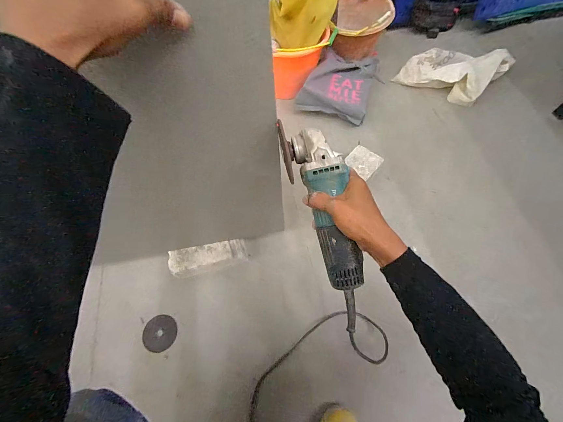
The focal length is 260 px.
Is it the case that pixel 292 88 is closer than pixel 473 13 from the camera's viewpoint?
Yes

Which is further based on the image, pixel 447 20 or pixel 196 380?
pixel 447 20

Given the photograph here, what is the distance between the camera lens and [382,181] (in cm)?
88.0

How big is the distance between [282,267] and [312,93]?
58.1 centimetres

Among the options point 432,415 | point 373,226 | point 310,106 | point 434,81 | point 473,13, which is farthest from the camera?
point 473,13

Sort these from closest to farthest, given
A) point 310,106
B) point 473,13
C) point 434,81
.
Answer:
point 310,106 < point 434,81 < point 473,13

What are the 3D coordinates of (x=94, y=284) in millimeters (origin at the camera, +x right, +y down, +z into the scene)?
(-510, 201, 706)

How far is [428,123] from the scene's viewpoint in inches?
38.17

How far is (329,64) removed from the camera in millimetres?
926

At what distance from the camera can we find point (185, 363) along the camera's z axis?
0.645 m

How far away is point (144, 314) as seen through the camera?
0.695 metres

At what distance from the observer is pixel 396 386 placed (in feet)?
2.017

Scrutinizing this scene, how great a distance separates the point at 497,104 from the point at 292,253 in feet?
3.081

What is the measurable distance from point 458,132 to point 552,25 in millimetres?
582

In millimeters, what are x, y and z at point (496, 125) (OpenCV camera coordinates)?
(772, -307, 927)

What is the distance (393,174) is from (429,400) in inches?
24.78

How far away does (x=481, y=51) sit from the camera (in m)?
1.134

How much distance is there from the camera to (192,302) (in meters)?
0.708

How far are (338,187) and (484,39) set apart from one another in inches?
51.37

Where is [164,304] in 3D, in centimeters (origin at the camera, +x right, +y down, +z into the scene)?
(-31.7, 25.3, 70.1)

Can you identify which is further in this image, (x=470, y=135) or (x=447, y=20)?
(x=447, y=20)

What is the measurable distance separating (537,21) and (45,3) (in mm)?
1565

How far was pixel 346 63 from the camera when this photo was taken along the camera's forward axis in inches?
36.57
